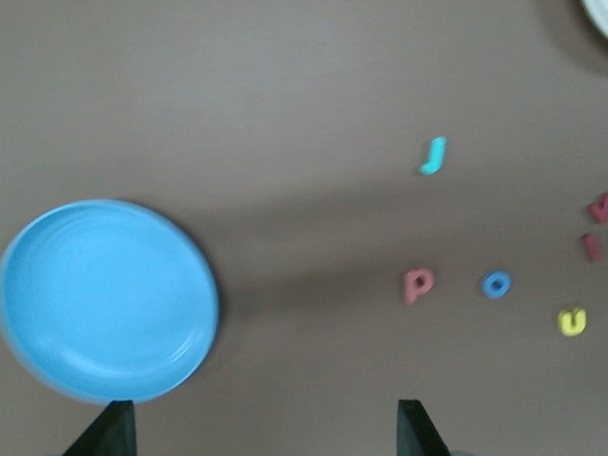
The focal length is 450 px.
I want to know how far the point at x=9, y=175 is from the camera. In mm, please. Approx. 394 mm
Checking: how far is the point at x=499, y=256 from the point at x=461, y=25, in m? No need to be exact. Approx. 0.21 m
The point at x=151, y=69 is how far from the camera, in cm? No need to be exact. Approx. 38 cm
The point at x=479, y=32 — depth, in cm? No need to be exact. Approx. 39 cm
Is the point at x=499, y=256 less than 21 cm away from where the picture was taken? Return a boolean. False
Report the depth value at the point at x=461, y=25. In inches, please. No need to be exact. Approx. 15 in
